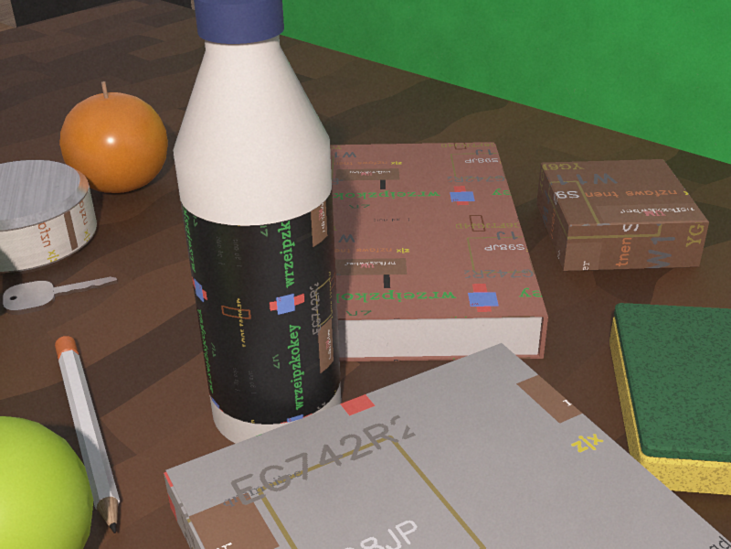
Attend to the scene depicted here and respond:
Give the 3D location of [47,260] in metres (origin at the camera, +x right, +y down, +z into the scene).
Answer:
(-0.180, -0.008, 0.494)

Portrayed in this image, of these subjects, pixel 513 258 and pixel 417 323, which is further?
pixel 513 258

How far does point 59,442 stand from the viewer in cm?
30.7

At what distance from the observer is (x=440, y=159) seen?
0.552 meters

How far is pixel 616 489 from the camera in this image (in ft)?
1.066

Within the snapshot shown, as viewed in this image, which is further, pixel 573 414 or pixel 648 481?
pixel 573 414

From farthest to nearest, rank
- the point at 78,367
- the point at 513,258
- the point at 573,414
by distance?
the point at 513,258
the point at 78,367
the point at 573,414

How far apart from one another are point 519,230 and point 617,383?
11.0 centimetres

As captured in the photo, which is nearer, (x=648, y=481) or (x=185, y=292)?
(x=648, y=481)

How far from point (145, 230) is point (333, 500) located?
269 mm

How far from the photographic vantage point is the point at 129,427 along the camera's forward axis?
38.7 centimetres

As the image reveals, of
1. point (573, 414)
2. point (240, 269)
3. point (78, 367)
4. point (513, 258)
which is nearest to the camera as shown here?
point (240, 269)

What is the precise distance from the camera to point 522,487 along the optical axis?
0.326 meters

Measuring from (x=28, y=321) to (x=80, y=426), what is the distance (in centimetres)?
10.6

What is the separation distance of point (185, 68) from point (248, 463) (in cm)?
52.2

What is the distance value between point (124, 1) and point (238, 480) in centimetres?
76.9

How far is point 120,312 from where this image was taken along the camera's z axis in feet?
1.516

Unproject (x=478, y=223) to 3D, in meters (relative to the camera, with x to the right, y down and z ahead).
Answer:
(0.062, -0.028, 0.483)

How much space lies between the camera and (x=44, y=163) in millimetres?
536

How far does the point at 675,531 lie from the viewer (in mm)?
308

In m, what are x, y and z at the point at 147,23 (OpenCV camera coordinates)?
(-0.223, -0.256, 0.895)

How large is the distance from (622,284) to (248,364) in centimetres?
22.8

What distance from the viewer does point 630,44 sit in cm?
78.9
